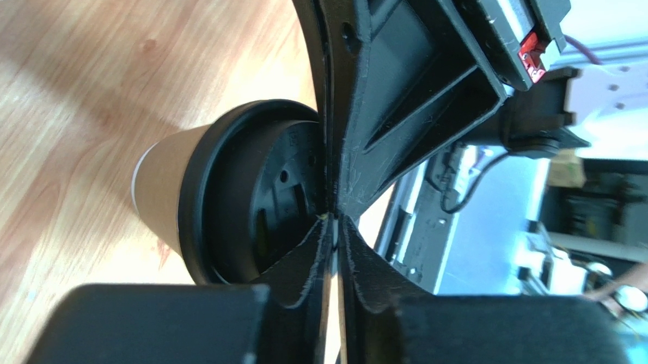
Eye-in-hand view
Prompt: Can you tell how far the surface at (553, 215) is from the camera?
A) 108 cm
B) 415 cm
C) 265 cm
D) 169 cm
Response: B

Prompt: Does the surface at (578, 213) or the surface at (263, 213) sit farther from the camera?
A) the surface at (578, 213)
B) the surface at (263, 213)
Response: A

Prompt: how far is the surface at (134, 257) from the surface at (263, 213) in real life
A) 16 cm
B) 11 cm
Response: B

Prompt: Along the viewing direction, how far away is the surface at (134, 257)?
A) 4 cm
B) 6 cm
C) 11 cm
D) 20 cm
Response: D

Prompt: Give me the direct distance from the surface at (553, 215) to the surface at (578, 213).
A) 12 cm
B) 56 cm
C) 123 cm
D) 25 cm
Response: D

